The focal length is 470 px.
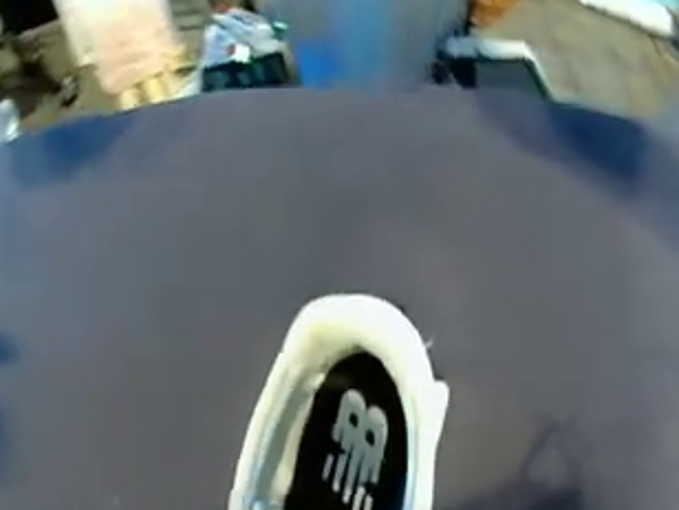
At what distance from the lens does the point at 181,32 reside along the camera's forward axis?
1.597 meters

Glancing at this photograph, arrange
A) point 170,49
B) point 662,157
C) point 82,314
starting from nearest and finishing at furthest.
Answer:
point 82,314, point 662,157, point 170,49

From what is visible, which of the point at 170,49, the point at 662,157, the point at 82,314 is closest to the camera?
the point at 82,314

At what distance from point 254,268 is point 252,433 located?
0.138 meters

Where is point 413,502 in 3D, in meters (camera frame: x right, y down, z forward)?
(0.028, 0.090, 0.152)

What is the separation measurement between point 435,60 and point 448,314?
2.004ft

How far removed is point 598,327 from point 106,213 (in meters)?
0.352

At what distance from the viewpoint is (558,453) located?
0.232 m

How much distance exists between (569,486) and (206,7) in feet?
6.446

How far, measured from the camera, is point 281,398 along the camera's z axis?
0.177 metres

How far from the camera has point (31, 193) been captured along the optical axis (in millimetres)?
341

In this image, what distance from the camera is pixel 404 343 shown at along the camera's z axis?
0.493ft

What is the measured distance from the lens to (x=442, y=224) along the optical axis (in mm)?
298

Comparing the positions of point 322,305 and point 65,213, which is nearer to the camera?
point 322,305

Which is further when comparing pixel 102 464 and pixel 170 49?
pixel 170 49

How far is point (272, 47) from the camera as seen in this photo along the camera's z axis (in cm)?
96.2

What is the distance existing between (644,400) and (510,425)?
9.8cm

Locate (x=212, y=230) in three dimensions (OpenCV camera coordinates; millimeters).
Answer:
(-84, -18, 306)

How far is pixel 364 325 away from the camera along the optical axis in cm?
14.8

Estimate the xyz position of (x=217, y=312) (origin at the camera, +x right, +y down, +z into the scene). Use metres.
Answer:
(-0.076, 0.034, 0.281)

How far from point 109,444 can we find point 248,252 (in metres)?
0.152

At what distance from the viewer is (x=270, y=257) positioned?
11.60 inches
